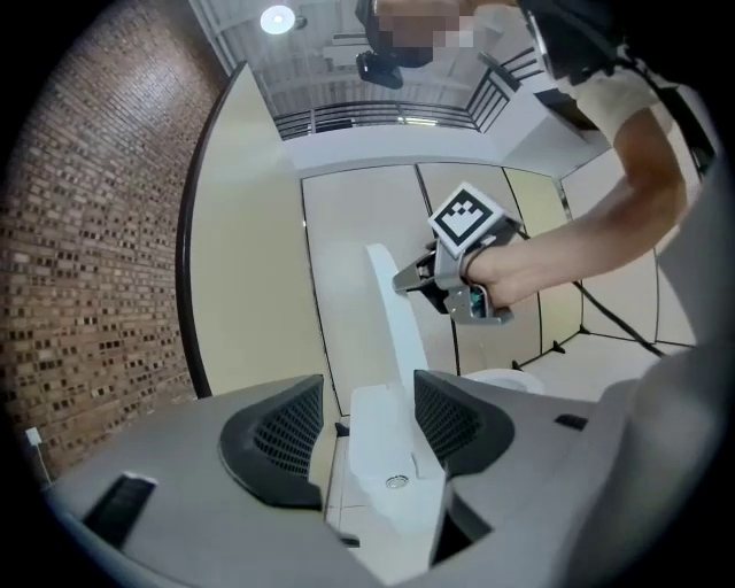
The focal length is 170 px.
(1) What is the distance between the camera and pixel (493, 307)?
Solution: ~6.9 inches
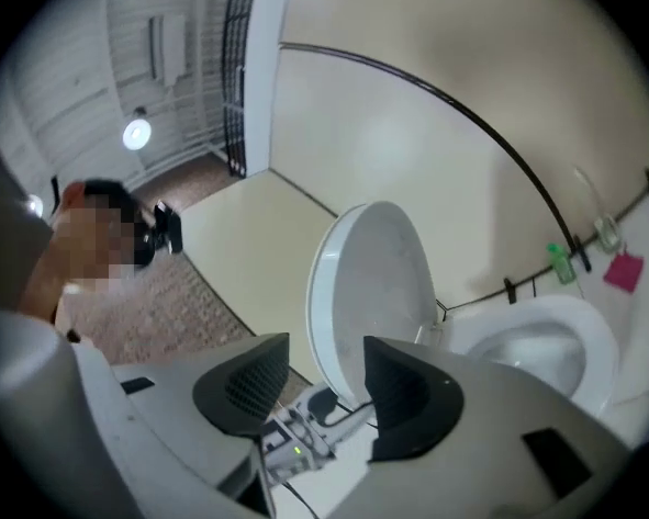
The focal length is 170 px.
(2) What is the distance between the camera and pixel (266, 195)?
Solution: ~41.0 inches
